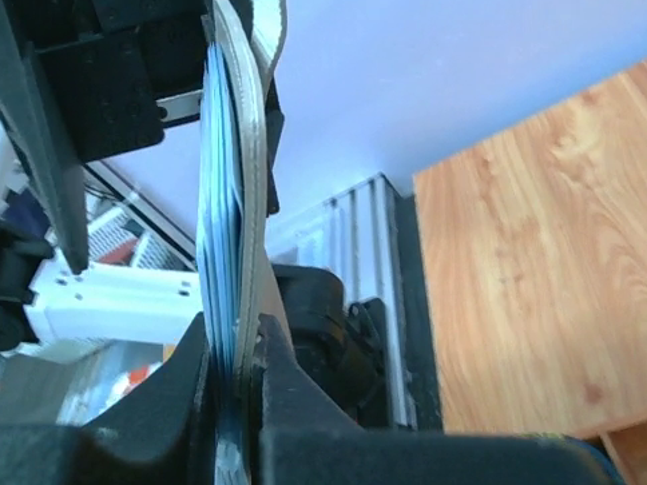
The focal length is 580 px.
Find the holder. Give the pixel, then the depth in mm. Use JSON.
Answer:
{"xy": [250, 135], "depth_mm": 105}

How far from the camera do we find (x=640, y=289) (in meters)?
0.460

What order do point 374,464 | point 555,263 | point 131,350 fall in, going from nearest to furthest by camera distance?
1. point 374,464
2. point 555,263
3. point 131,350

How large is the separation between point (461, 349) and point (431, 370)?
0.038 metres

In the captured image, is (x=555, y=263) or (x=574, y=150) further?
(x=574, y=150)

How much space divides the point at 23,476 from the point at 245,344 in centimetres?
7.6

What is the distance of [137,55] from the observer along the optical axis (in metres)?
0.212

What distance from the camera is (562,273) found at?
20.05 inches

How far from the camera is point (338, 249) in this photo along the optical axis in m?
0.718

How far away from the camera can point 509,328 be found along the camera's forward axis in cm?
50.3

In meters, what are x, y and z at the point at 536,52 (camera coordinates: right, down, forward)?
(0.226, -0.203, 0.644)

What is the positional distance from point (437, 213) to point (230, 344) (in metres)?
0.568

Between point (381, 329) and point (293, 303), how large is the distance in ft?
0.495

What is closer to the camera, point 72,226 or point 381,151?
point 72,226

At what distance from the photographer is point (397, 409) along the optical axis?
51.6 cm

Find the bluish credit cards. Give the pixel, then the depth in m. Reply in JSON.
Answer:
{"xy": [217, 202], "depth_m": 0.104}

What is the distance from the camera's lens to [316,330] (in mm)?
444

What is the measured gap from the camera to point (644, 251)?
0.478 meters

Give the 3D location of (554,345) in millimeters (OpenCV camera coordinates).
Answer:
(180, 81, 471)
